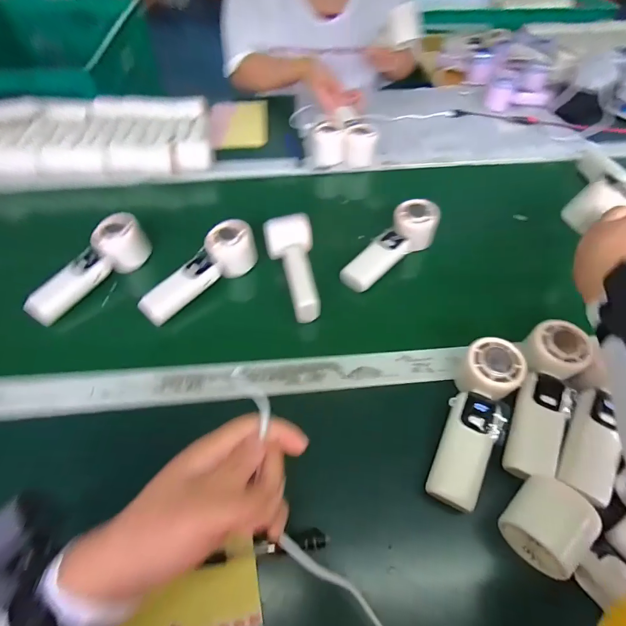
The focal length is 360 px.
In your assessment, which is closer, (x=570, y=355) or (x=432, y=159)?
(x=570, y=355)

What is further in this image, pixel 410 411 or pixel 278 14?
pixel 278 14

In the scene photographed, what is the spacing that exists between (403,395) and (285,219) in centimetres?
33.4

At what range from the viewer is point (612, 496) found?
313 mm

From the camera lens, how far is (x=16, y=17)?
110.4cm

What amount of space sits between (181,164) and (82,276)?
0.277m

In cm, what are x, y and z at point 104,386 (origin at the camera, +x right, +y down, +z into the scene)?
(-23.4, 8.2, 40.4)

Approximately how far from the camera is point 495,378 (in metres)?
0.353

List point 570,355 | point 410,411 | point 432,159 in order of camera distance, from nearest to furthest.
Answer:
1. point 570,355
2. point 410,411
3. point 432,159

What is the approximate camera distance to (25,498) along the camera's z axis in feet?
0.721

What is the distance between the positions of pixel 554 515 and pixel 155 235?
61.3 cm

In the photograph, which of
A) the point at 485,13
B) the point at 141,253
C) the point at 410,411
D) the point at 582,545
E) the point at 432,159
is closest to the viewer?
the point at 582,545

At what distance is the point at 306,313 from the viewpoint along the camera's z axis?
1.457 ft

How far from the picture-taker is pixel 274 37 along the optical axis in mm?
815

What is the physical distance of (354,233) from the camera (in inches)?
34.42

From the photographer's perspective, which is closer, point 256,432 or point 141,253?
point 256,432

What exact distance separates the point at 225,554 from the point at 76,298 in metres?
0.366

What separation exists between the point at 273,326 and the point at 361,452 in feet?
0.814

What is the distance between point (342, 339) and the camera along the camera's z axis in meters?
0.628

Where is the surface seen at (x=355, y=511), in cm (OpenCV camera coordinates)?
(6.5, 30.6, 55.7)

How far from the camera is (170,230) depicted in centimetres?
59.9

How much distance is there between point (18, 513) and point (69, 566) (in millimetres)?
43

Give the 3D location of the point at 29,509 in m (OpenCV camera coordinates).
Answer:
(-0.169, 0.117, 0.216)
